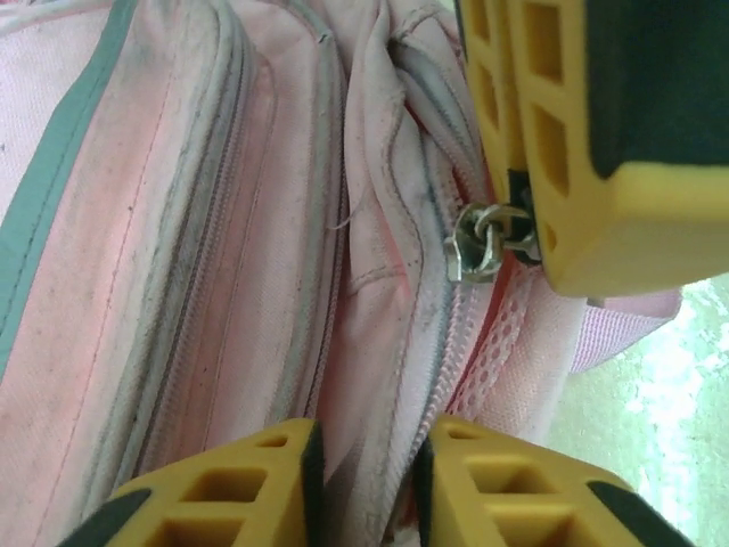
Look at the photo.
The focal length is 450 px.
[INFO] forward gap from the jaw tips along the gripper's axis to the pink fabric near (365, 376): 1 centimetre.
